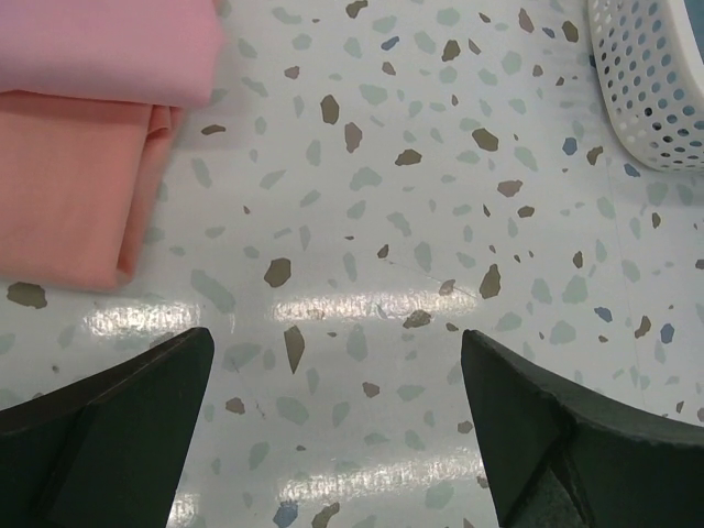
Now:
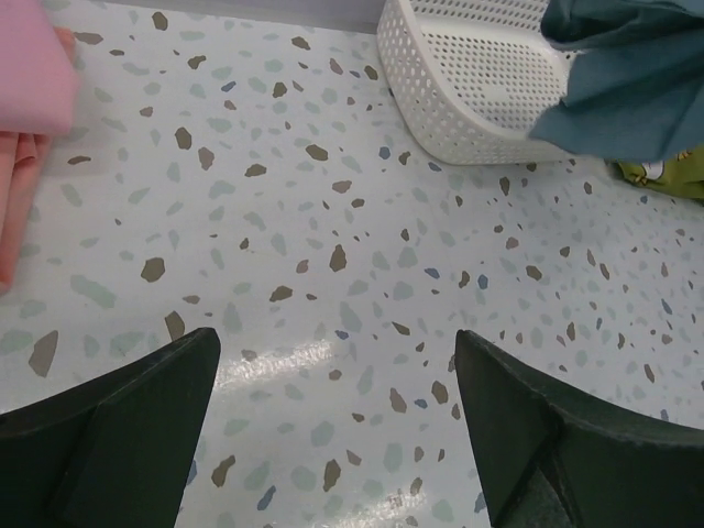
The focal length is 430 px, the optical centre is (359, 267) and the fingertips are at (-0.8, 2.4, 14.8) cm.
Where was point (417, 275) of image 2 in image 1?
[584, 315]
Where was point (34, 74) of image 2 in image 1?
[176, 34]
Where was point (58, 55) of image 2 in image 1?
[205, 7]
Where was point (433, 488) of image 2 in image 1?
out of view
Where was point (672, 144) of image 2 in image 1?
out of view
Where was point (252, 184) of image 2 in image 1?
[402, 175]
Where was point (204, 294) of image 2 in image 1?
[330, 308]
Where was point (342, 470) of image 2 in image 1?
out of view
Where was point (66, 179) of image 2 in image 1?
[198, 153]
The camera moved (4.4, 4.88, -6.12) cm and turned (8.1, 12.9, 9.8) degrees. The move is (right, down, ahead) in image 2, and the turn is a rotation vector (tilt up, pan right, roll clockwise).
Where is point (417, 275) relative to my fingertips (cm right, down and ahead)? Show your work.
Match in image 1: (584, 315)
Lens distortion: small
Without the rotation = (584, 315) rotated by (-8.1, -12.9, -9.8) degrees = (485, 342)
Parallax in x = 485 − 417 = 68 px
Pixels from centre = 485 − 359 = 126 px
Depth = (focal length × move right − pixels from centre × move ahead) / parallax = (430 × 4.4 − 126 × (-6.12)) / 68 = (1892 − (-771.12)) / 68 = 2663.12 / 68 = 39.2 cm
Right of the camera = (x − centre x) × depth / focal length = (417 − 359) × 39.2 / 430 = 5.3 cm
Down from the camera = (y − centre y) × depth / focal length = (275 − 267) × 39.2 / 430 = 0.7 cm
Offset = (right, down, depth) − fingertips = (5.3, 0.7, 39.2) − (-0.8, 2.4, 14.8) = (6.1, -1.7, 24.4) cm
Is that point where the fingertips would close? no
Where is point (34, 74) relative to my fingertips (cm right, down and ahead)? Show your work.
Match in image 1: (176, 34)
Lens distortion: small
Without the rotation = (176, 34) rotated by (-8.1, -12.9, -9.8) degrees = (27, 126)
Parallax in y = 126 − 74 = 52 px
Pixels from centre = 126 − 267 = -141 px
Depth = (focal length × move down − pixels from centre × move ahead) / parallax = (430 × 4.88 − (-141) × (-6.12)) / 52 = (2098.4 − 862.92) / 52 = 1235.48 / 52 = 23.8 cm
Right of the camera ≈ -18.2 cm
Down from the camera ≈ -10.8 cm
Offset = (right, down, depth) − fingertips = (-18.2, -10.8, 23.8) − (-0.8, 2.4, 14.8) = (-17.4, -13.2, 9.0) cm
Is that point where the fingertips would close? no
